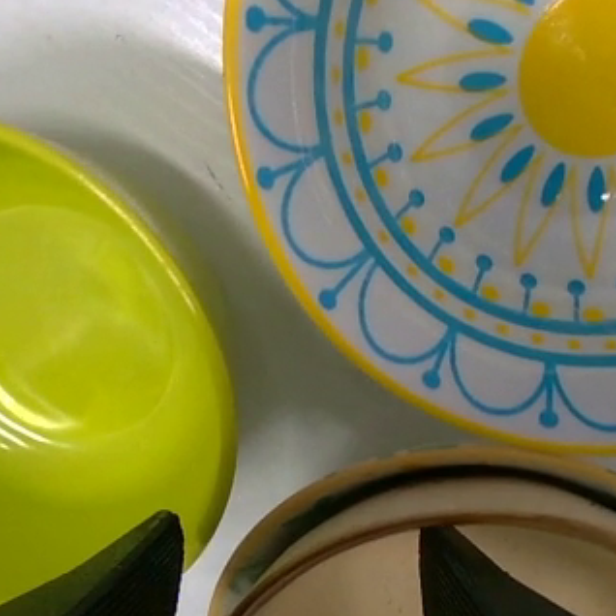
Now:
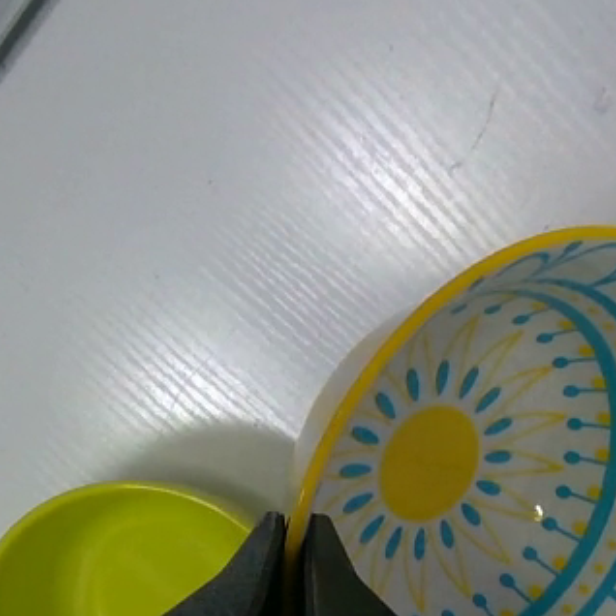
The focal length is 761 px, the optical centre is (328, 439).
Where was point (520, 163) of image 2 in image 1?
out of view
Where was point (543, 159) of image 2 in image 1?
out of view
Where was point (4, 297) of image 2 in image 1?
out of view
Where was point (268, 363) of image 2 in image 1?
out of view
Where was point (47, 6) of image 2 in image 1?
out of view
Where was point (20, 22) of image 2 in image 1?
out of view
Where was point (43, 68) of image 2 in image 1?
out of view
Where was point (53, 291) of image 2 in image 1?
out of view
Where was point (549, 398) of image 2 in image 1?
out of view
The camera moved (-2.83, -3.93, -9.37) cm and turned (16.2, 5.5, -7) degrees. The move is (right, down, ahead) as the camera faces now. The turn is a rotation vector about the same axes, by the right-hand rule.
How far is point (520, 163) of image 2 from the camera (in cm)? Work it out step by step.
In image 1: out of view, so can't triangulate
Depth ≈ 24.4 cm
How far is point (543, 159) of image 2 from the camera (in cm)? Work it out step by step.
In image 1: out of view, so can't triangulate
Depth ≈ 24.3 cm
